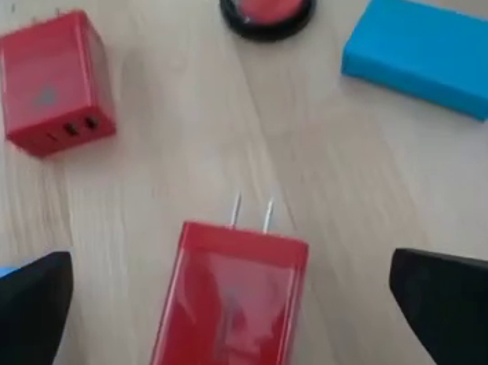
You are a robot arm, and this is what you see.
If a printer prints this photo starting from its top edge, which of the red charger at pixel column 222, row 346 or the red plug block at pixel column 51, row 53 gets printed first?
the red plug block

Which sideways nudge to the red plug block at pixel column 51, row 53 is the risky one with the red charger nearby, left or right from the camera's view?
right

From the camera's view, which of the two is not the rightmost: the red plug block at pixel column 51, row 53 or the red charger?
the red plug block

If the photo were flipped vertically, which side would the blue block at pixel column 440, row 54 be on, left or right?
right

